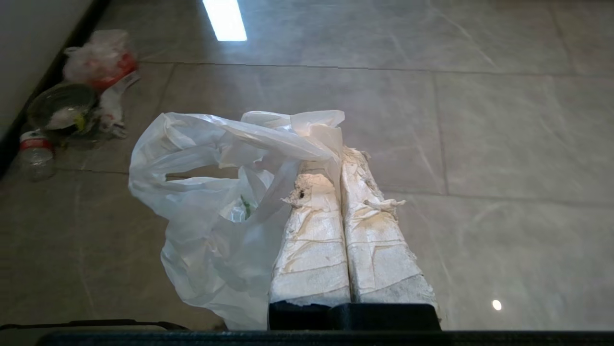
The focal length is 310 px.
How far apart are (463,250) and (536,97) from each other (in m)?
0.528

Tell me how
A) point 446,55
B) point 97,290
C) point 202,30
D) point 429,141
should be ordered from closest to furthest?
point 97,290
point 429,141
point 446,55
point 202,30

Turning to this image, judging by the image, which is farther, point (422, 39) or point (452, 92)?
point (422, 39)

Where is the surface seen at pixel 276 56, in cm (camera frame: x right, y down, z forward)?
(-10.3, -38.4, 100.1)

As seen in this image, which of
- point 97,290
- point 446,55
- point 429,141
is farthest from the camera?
point 446,55

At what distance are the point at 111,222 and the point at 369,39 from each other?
0.928 meters

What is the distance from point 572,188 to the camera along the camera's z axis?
741mm

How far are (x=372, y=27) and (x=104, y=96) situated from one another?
34.14 inches

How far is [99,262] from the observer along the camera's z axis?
721 mm

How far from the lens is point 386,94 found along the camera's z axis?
904mm

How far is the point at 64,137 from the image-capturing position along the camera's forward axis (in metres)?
0.869

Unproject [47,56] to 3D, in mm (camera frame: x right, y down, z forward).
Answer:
(-821, -374, 966)

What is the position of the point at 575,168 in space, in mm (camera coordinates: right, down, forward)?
(672, -17, 764)

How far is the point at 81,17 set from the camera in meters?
1.076

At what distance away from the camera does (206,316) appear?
650 mm

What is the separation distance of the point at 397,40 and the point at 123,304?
1060 millimetres

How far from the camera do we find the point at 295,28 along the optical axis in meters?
1.061

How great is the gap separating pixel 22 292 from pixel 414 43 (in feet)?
4.093

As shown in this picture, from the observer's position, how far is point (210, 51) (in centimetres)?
103.0

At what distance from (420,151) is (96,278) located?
2.767 feet

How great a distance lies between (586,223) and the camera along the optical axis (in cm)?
70.0

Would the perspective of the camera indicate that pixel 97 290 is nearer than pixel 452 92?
Yes
